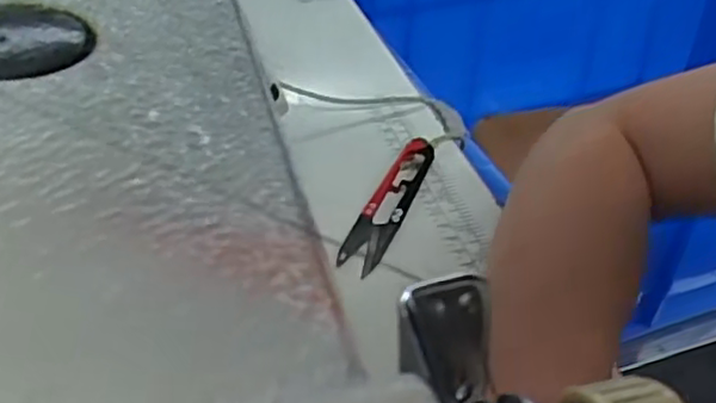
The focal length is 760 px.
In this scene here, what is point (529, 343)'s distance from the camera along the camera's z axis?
29.8 cm

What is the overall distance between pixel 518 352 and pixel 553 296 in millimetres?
26

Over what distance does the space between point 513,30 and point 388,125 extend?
44.3 cm

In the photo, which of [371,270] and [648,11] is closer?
[371,270]

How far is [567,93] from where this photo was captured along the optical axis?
95.7cm

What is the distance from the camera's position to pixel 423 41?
0.803 metres

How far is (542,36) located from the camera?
2.913ft

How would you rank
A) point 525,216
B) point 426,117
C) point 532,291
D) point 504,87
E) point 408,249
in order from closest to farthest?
point 532,291
point 525,216
point 408,249
point 426,117
point 504,87

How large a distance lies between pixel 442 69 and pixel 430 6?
72 millimetres

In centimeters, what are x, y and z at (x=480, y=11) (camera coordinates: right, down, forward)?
(13.2, -20.6, 82.7)

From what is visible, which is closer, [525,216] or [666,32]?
[525,216]

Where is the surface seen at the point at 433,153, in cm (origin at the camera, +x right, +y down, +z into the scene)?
(4.4, -2.8, 44.1)

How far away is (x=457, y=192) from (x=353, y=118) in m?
0.087

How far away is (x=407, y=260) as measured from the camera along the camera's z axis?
0.382 meters

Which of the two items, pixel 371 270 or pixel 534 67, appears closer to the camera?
pixel 371 270

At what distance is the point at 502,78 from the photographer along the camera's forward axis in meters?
0.894

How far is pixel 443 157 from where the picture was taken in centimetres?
44.4

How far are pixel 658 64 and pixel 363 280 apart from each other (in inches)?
29.97

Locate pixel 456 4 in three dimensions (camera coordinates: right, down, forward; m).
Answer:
(0.104, -0.210, 0.811)

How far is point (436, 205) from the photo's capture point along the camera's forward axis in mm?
416

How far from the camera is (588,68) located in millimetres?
950

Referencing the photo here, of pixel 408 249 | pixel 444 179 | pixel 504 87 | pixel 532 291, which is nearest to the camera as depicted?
pixel 532 291
